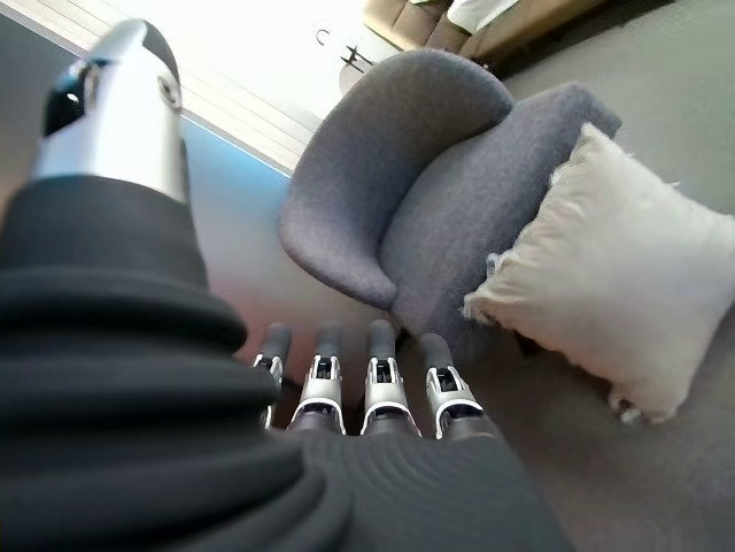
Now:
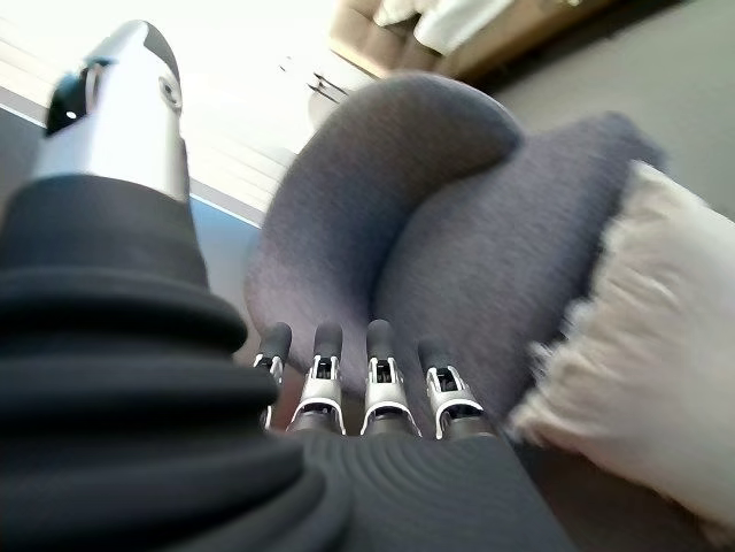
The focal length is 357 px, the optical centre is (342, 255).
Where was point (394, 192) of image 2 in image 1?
[406, 153]
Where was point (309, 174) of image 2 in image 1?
[335, 133]
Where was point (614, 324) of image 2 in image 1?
[541, 233]
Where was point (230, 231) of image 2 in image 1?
[265, 181]
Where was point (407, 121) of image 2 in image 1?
[420, 89]
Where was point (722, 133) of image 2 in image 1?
[690, 112]
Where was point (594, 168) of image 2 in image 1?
[550, 126]
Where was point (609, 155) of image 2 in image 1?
[564, 118]
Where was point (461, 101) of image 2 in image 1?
[464, 73]
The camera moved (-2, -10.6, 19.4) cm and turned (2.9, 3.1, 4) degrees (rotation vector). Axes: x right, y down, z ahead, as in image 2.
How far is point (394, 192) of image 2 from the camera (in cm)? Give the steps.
In image 1: (406, 153)
Lens distortion: small
Without the rotation = (406, 153) rotated by (-2.9, -3.1, -4) degrees = (379, 170)
Disparity in y = 170 - 192 = -22 px
Pixels from centre = 170 - 255 = -85 px
Depth = (focal length × move down - pixels from centre × move ahead) / disparity = (357 × (-10.6) - (-85) × 19.4) / (-22) = (-3784.2 - (-1649)) / (-22) = -2135.2 / (-22) = 97.1 cm
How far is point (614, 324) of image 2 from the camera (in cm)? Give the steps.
In image 1: (541, 233)
Lens distortion: too large to triangulate
Depth by eye ≈ 42.2 cm
